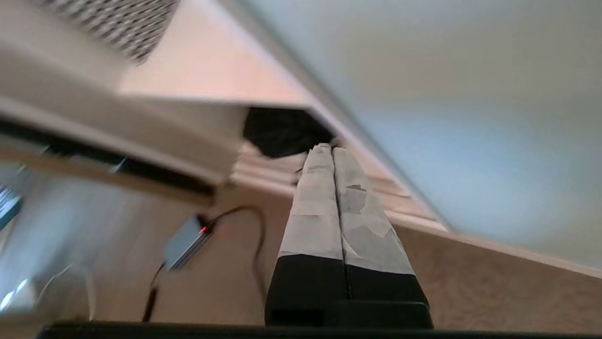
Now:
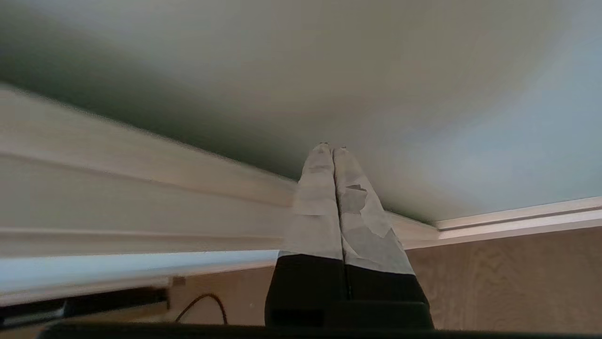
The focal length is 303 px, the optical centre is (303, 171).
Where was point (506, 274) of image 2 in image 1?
[587, 319]
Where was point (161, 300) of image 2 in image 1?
[206, 194]
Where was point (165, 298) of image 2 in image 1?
[211, 194]
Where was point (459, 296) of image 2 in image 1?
[517, 316]
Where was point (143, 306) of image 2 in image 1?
[192, 193]
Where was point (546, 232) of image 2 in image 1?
out of view
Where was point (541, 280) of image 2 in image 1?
out of view
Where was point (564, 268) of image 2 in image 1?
out of view
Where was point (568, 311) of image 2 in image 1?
out of view
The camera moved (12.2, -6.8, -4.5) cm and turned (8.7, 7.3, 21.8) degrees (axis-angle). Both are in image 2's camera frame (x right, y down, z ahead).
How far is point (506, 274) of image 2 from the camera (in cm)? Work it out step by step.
In image 1: (587, 319)
Lens distortion: small
With the camera's turn undone = (587, 319) rotated by (-8.7, -7.3, -21.8) degrees = (575, 251)
Shift in x = 575 − 506 = 69 px
Pixels from centre = 575 − 303 = 272 px
Depth = (focal length × move right − pixels from centre × move ahead) / shift = (303 × 12.2 − 272 × (-4.5)) / 69 = (3696.6 − (-1224)) / 69 = 4920.6 / 69 = 71.3 cm
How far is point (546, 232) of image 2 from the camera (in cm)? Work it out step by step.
In image 1: out of view, so can't triangulate
Estimated depth ≈ 69.4 cm
